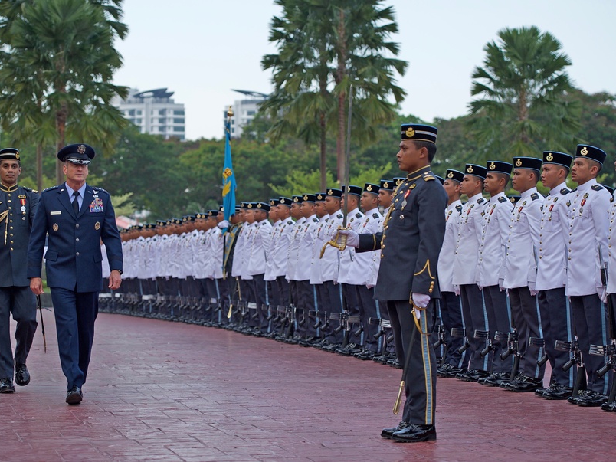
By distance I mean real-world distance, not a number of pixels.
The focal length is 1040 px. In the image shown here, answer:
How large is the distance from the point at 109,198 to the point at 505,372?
4.50 metres

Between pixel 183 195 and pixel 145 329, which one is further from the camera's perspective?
pixel 183 195

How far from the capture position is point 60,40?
29.1 meters

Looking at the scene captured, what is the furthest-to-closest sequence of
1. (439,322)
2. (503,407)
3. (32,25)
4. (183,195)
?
(183,195), (32,25), (439,322), (503,407)

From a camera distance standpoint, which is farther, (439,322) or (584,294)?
(439,322)

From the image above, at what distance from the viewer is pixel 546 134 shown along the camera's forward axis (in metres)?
28.7

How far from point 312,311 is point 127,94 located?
17.5m

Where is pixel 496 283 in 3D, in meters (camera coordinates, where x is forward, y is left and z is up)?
(10.84, -1.96, -0.54)

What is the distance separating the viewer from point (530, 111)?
2930 centimetres

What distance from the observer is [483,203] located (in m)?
11.5

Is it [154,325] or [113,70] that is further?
[113,70]

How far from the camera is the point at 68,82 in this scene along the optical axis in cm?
2999

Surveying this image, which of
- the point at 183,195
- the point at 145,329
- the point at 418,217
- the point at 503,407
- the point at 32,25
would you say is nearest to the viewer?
the point at 418,217

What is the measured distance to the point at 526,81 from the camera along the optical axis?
28925 mm

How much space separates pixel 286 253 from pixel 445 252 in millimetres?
5200

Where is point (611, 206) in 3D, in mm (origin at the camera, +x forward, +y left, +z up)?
(9084, -2636, 213)

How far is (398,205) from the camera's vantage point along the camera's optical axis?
7.64 meters

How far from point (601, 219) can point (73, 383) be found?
16.0 feet

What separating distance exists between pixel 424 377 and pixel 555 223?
3.22 metres

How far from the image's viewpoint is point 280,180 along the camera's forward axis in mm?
61145

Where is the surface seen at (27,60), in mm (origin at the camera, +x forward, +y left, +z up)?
(29094, 7838, 4761)

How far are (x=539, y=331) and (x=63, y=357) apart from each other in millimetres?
4594

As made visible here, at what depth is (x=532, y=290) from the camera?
10.2 m
